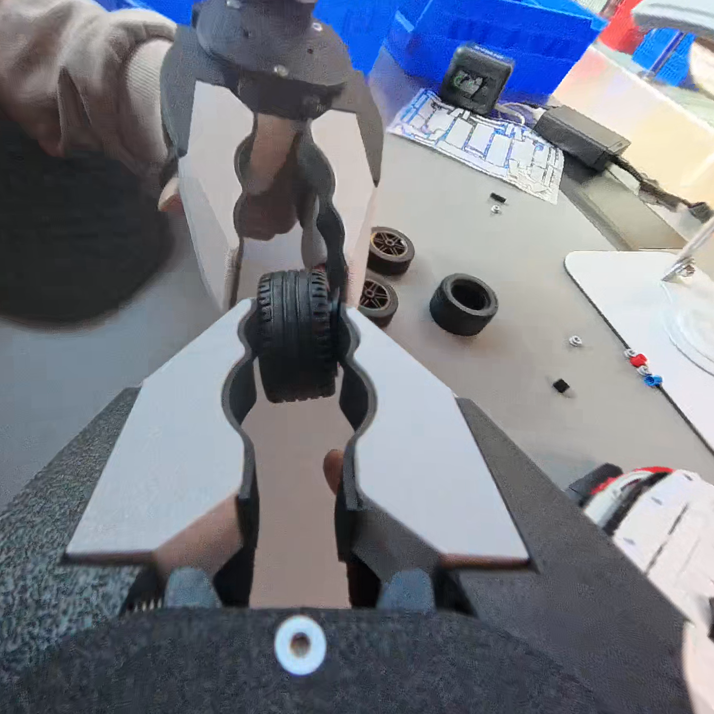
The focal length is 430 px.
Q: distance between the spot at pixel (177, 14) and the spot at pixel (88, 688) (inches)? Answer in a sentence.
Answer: Taking depth into account, the spot at pixel (177, 14) and the spot at pixel (88, 688) are 26.8 in apart.
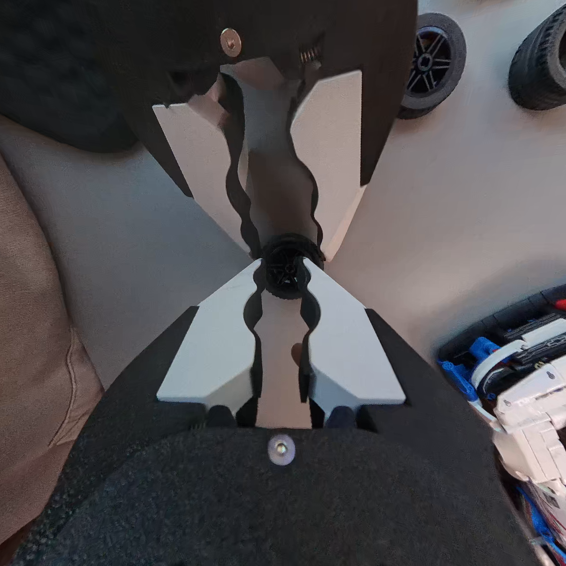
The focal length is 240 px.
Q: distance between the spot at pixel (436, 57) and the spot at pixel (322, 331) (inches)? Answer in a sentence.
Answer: Taking depth into account, the spot at pixel (436, 57) and the spot at pixel (322, 331) are 6.2 in apart.
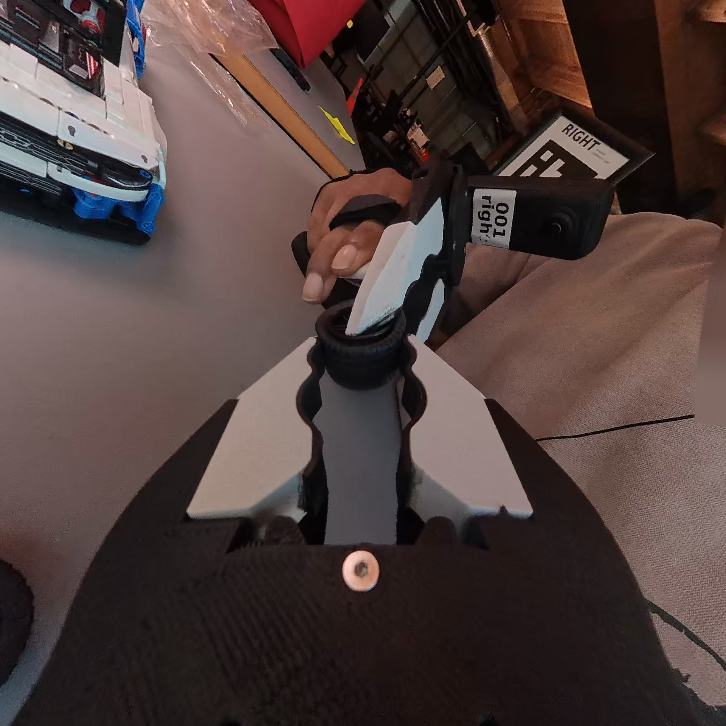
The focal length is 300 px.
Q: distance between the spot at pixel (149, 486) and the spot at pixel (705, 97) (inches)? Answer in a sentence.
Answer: Taking depth into account, the spot at pixel (149, 486) and the spot at pixel (705, 97) are 214.1 in apart.
